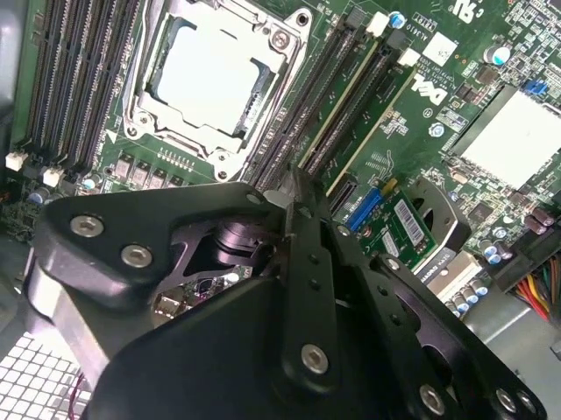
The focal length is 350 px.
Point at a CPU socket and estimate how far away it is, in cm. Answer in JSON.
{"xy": [216, 73], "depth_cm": 17.2}
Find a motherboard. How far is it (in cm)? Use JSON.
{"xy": [419, 107], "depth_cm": 18.5}
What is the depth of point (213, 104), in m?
0.180
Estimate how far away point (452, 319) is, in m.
0.106
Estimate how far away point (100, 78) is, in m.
0.178
